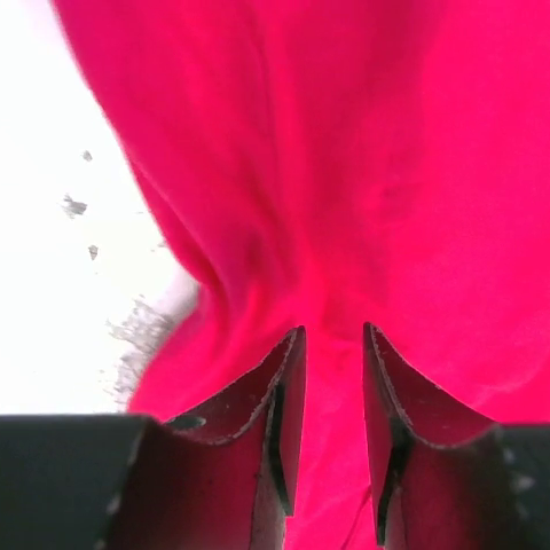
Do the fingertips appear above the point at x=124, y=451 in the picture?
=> yes
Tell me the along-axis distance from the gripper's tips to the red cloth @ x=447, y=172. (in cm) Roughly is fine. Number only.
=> 6
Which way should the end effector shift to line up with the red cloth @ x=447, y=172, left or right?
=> right
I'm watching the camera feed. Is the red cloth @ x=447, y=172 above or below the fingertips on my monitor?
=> above
